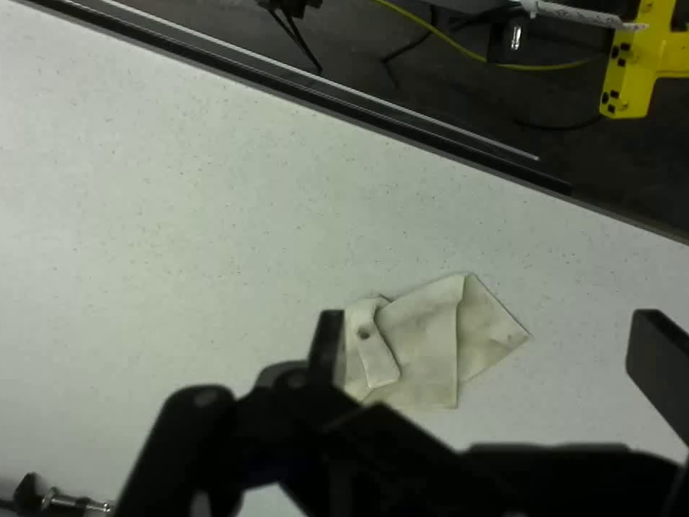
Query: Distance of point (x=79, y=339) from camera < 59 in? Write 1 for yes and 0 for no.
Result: 1
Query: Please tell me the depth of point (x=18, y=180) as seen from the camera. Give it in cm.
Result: about 55.1 cm
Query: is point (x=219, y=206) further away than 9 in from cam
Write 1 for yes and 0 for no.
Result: 1
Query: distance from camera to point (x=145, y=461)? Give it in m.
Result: about 0.093 m
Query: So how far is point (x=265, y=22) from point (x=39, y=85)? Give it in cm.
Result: about 84.2 cm
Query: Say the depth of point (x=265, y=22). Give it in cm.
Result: about 124.7 cm
